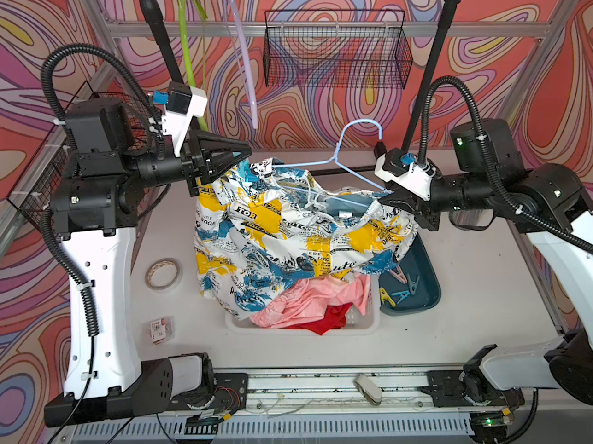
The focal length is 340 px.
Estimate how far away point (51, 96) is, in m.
0.37
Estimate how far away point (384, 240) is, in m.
0.68
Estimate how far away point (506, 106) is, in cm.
111.0
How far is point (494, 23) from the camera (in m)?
0.92
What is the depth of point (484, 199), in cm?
46.3
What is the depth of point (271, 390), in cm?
75.9
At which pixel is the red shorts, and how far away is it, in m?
(335, 317), 0.774 m
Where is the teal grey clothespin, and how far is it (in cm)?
(412, 285), 89.0 cm
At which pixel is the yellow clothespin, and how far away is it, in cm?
(384, 296), 87.1 cm
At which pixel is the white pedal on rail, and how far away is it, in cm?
(372, 392), 71.8 cm
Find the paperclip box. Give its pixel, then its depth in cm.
(161, 328), 81.4 cm
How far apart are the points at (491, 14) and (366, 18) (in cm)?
33.7
